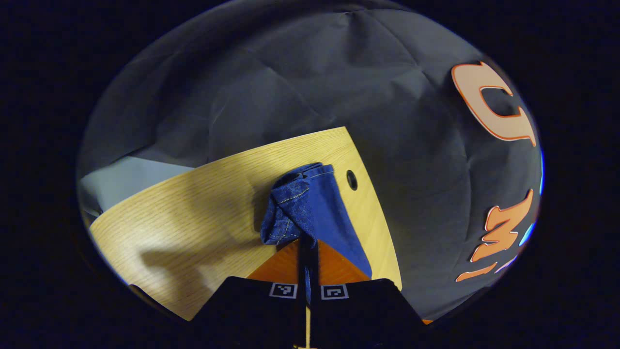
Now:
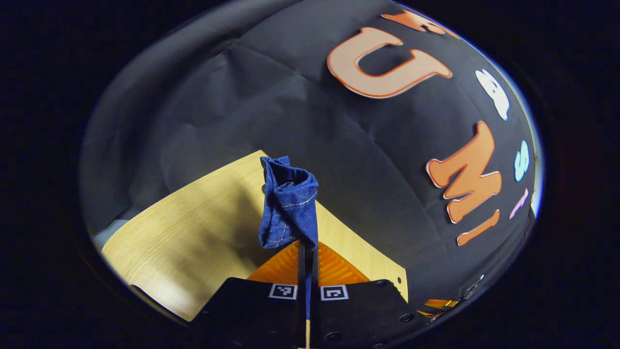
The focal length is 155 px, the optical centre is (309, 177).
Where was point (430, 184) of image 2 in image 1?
[482, 225]
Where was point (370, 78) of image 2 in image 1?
[489, 112]
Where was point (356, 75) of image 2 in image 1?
[478, 102]
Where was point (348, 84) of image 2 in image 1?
[471, 106]
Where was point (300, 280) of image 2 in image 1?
on the gripper
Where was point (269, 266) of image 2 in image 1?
on the gripper
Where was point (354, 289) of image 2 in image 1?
on the gripper
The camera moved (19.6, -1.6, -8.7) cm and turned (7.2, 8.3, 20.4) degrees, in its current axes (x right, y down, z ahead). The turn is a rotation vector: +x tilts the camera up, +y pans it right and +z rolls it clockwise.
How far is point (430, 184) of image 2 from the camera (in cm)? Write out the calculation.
In image 1: (482, 225)
Lens distortion: too large to triangulate
Estimated depth ≈ 41.1 cm
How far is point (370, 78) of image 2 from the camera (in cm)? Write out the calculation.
In image 1: (489, 112)
Lens distortion: too large to triangulate
Estimated depth ≈ 34.6 cm
